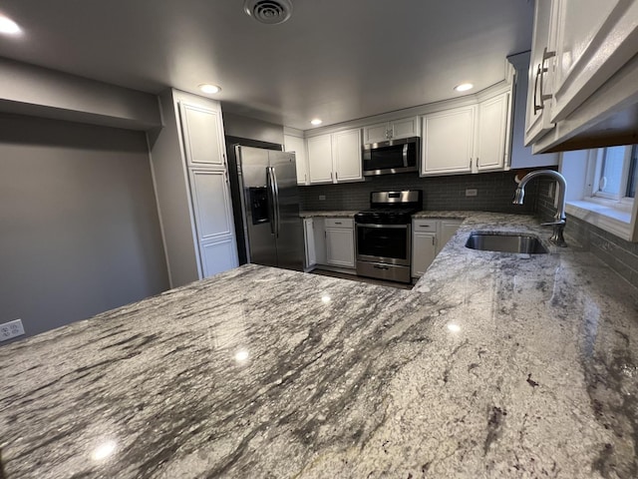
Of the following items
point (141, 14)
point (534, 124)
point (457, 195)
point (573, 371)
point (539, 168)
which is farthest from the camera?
point (457, 195)

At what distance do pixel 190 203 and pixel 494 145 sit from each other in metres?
3.15

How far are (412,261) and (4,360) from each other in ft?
10.7

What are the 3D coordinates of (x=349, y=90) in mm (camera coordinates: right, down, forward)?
(297, -1454, 2559)

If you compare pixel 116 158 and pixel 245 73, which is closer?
pixel 245 73

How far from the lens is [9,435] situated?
45 cm

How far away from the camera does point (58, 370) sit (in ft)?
2.05

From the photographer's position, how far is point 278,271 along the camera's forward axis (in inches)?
51.2

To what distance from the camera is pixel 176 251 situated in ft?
9.16

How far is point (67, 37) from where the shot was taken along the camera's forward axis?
1513mm

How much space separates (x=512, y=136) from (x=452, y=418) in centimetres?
281

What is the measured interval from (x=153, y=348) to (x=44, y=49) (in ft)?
6.99

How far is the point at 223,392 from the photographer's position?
517 millimetres

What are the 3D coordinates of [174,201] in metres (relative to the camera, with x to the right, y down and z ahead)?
(-1.44, -0.38, 2.62)

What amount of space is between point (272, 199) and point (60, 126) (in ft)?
6.36

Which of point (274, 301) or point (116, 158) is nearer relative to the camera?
point (274, 301)

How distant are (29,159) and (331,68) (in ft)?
8.17

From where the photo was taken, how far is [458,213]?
10.4 feet

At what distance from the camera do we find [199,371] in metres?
0.59

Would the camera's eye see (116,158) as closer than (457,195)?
Yes

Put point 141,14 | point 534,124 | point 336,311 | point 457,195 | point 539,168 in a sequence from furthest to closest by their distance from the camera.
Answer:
point 457,195 → point 539,168 → point 141,14 → point 534,124 → point 336,311

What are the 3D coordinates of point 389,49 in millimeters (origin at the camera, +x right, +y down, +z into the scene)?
(489, -1322, 1826)

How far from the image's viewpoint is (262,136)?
3439 millimetres
